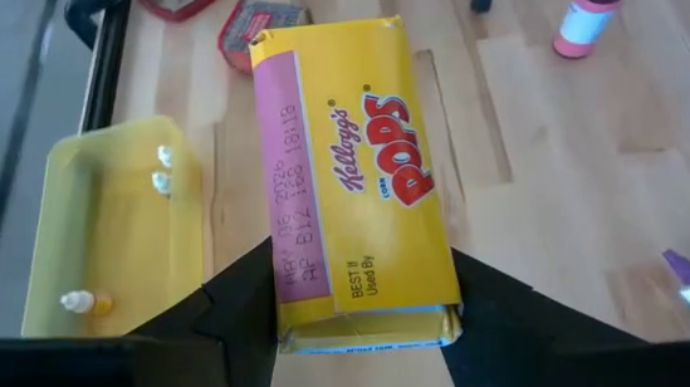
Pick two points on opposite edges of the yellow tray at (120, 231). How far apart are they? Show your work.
True size ≈ 13.8 cm
Edge pixels: (38, 226), (200, 226)
Size in the image = 200 - 38 = 162 px
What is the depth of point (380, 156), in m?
0.090
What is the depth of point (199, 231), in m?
0.379
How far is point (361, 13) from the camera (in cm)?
45.1
